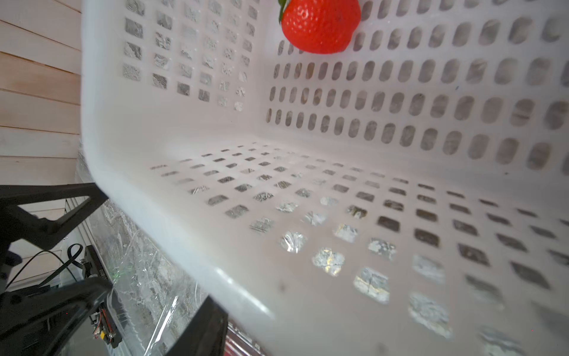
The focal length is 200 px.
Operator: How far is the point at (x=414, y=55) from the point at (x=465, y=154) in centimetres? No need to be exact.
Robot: 6
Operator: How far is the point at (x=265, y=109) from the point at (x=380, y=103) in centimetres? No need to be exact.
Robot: 9
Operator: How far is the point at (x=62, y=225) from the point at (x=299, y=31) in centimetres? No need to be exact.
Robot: 23
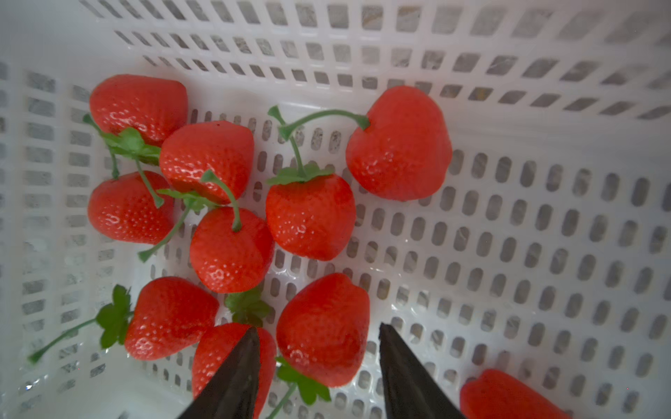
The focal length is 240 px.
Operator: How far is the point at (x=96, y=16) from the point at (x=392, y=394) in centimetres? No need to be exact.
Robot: 19
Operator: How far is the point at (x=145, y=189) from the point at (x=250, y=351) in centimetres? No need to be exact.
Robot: 10
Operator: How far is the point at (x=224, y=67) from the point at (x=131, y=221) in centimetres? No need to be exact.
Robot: 9
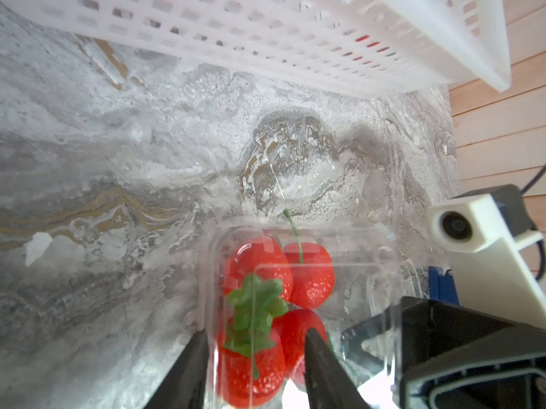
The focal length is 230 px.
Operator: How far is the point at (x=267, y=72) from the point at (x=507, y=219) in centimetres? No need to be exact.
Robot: 17
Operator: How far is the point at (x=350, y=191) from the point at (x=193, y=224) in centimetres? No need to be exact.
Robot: 16
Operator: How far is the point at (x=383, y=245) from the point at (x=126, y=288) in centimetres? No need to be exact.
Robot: 25
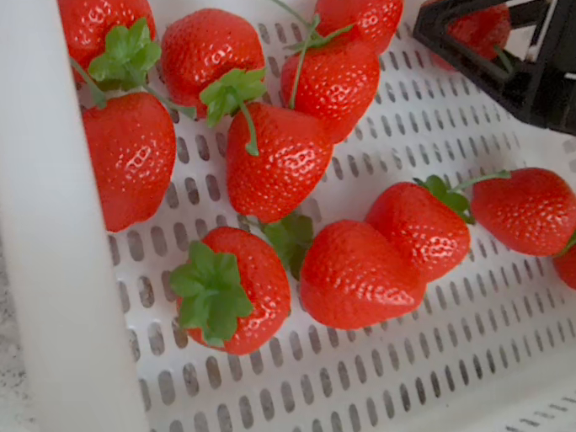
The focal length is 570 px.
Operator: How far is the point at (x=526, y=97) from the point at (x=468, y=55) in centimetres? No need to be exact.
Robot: 4
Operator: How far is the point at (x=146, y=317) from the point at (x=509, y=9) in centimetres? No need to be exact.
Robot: 20
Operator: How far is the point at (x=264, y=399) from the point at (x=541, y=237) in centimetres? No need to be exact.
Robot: 15
